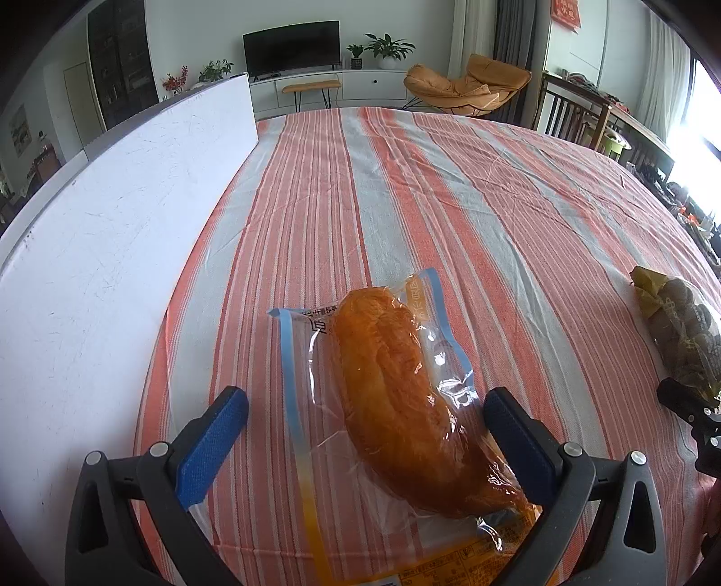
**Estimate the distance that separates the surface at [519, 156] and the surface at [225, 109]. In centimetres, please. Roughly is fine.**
34 centimetres

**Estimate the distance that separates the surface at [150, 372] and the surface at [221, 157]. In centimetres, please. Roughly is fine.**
19 centimetres

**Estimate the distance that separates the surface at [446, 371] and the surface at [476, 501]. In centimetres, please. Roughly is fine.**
6 centimetres

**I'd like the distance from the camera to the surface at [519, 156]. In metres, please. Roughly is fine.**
0.27 metres

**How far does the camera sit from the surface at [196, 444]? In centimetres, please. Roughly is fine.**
7 centimetres

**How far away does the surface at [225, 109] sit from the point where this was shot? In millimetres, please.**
186 millimetres

